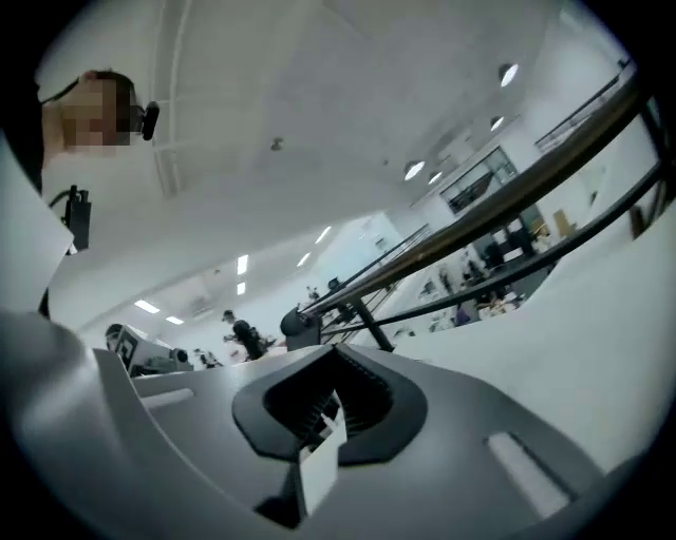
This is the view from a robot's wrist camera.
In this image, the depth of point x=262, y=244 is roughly 2.38 m.
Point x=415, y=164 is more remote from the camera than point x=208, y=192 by 1.05 m.
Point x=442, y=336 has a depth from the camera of 0.40 m.
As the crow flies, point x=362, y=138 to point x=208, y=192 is 3.06 m.
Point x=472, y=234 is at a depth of 0.35 m.
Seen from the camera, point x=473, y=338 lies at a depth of 0.31 m.
